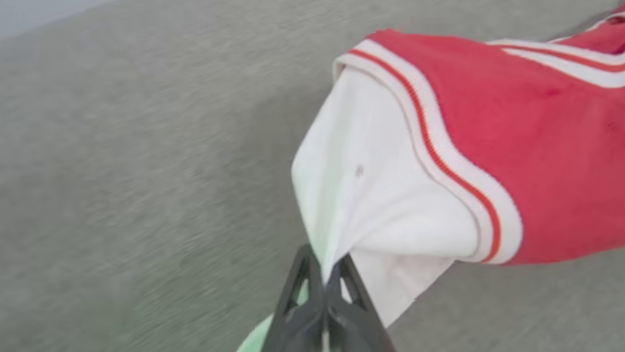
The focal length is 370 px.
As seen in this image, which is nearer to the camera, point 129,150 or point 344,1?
point 129,150

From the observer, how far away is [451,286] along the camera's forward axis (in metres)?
0.18

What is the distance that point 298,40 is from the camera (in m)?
0.24

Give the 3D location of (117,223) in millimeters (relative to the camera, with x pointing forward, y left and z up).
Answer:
(182, 94, -23)

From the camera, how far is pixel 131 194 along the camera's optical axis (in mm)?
189

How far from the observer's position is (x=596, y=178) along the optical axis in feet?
0.62

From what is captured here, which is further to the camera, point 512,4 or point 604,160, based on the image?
point 512,4

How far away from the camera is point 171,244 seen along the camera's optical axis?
7.06 inches

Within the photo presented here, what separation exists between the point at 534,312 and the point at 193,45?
24.5cm

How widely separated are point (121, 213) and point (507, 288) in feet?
0.65

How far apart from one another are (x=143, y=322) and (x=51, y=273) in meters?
0.05

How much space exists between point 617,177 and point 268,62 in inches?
8.16

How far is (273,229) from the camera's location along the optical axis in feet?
0.61

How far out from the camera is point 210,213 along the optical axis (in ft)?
0.62

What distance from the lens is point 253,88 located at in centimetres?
22.3

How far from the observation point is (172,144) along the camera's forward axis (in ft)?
0.67

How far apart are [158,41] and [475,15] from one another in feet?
0.72

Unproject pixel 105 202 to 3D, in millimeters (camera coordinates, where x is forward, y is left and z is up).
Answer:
(186, 102, -13)

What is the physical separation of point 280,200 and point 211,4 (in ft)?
0.47

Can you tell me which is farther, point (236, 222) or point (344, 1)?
point (344, 1)

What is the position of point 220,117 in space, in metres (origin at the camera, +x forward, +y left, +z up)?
(0.213, 0.052, 0.032)
